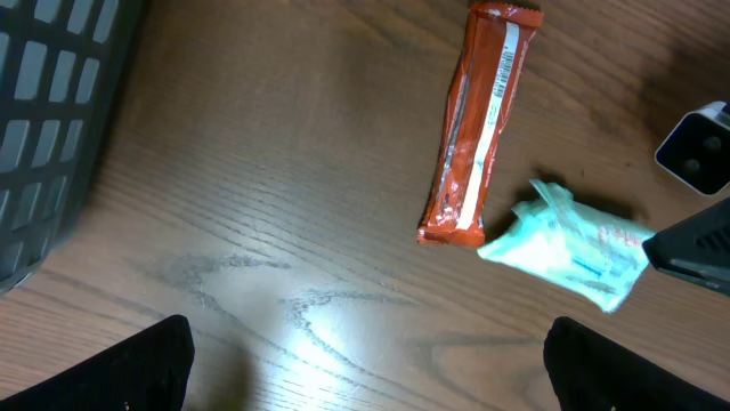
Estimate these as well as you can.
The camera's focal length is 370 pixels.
Query: Figure out the distance from the fingertips to the orange snack packet seen at [503, 24]. Reply in plain English.
Result: The fingertips are 24.2 centimetres from the orange snack packet seen at [503, 24].
Query: Fingertips to the teal packet seen at [568, 243]: how far? Reply in plain English.
Result: Close to 23.9 centimetres.
